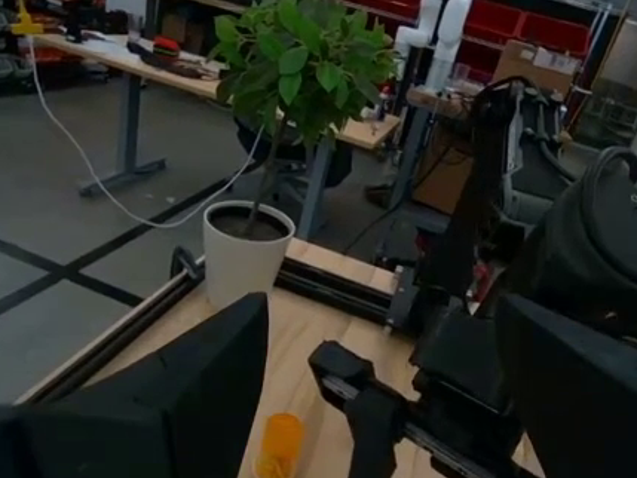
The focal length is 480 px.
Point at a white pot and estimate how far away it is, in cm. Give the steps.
Position in the image: (242, 262)
Edges: (205, 254), (284, 254)
Size in the image = 284 - 205 = 79 px
True size ≈ 11.3 cm
Distance from the camera = focal length * true size / size in the image = 480 * 11.3 / 79 = 68.7 cm
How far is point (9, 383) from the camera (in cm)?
151.7
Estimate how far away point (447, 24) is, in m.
2.221
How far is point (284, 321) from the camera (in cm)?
75.4
